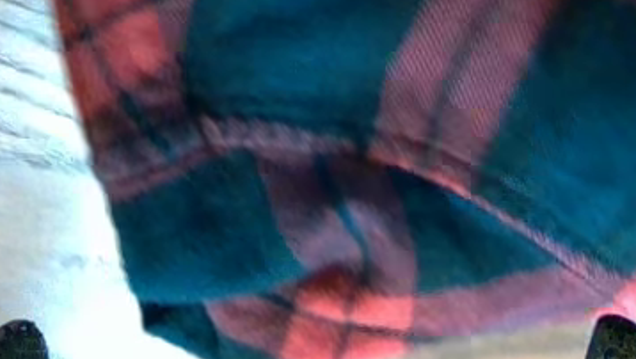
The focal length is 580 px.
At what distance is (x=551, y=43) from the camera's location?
0.122 meters

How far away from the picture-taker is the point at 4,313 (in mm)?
163

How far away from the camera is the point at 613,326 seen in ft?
0.299

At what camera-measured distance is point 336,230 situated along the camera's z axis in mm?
131

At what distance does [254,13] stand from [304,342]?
8.0cm

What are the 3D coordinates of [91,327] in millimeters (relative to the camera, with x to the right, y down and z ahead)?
(-67, 43, 170)

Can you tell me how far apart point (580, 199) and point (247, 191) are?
0.246 feet

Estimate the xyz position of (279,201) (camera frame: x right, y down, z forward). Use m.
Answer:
(-0.009, 0.005, 0.131)

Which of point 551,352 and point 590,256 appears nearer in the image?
point 590,256

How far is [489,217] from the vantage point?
0.134m

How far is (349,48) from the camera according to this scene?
125mm

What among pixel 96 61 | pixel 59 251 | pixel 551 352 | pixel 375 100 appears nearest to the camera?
pixel 96 61

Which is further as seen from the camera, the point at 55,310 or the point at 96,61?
the point at 55,310

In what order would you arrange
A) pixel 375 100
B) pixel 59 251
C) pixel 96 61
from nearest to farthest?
pixel 96 61
pixel 375 100
pixel 59 251

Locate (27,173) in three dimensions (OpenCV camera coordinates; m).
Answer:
(-0.073, -0.002, 0.143)

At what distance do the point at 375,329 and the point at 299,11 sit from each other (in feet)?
0.249

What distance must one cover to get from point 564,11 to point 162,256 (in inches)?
3.89

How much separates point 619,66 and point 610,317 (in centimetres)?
5.6

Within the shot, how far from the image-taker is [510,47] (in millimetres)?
124

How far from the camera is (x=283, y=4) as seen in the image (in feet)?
0.392

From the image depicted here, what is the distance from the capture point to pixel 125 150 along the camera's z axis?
116 mm

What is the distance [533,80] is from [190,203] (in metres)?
0.080

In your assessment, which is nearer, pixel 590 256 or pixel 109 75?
pixel 109 75
